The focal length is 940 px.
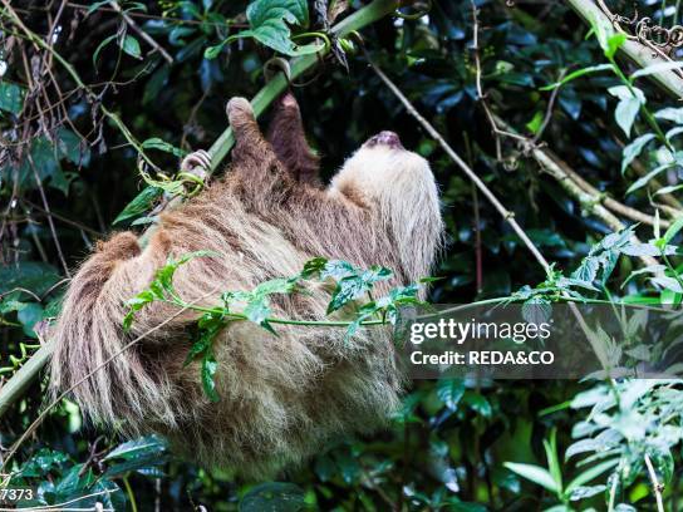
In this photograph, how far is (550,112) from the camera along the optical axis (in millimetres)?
4736

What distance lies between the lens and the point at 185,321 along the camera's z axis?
3415mm

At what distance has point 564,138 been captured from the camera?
17.9ft

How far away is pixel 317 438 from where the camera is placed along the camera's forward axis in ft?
12.9

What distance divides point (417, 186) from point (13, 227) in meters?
1.94

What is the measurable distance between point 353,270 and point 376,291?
100 centimetres

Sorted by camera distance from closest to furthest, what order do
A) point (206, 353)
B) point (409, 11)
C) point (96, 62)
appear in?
point (206, 353) → point (96, 62) → point (409, 11)

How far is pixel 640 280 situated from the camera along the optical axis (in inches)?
198

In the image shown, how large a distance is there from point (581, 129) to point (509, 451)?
2.15 m

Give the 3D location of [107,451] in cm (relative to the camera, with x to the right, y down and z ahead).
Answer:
(-99, 83, 397)

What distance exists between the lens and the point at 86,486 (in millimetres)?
3584

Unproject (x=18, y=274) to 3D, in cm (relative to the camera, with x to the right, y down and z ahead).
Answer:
(-149, 8, 429)

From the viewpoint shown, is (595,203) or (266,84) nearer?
(266,84)

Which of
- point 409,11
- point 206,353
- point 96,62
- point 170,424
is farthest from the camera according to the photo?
point 409,11

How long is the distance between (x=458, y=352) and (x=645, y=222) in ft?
3.61

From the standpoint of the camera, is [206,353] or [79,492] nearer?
[206,353]

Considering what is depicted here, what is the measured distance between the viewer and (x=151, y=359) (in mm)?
3479

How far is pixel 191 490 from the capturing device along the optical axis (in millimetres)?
5171

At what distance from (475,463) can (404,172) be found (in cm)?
189

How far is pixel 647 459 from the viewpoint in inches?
92.2

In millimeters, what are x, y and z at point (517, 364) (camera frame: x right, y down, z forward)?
(898, 553, 4788)

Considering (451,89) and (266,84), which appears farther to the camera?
(451,89)

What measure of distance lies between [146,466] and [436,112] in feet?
8.12
